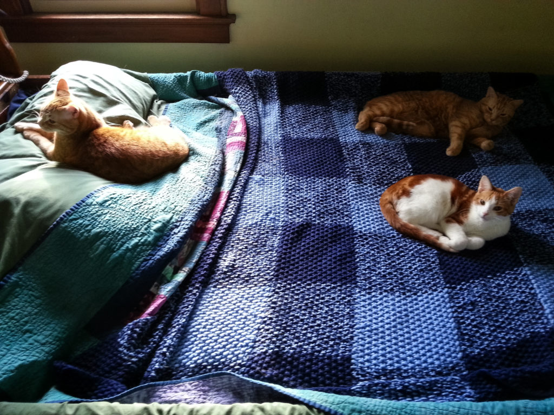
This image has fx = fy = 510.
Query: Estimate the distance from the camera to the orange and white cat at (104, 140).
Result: 4.5 ft
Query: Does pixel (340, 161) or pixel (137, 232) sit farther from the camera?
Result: pixel (340, 161)
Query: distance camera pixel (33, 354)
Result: 3.5 ft
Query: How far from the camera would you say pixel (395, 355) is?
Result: 3.6 ft
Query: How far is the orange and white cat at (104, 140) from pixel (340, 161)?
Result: 2.2 ft
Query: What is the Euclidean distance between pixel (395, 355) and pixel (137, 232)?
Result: 2.1 ft
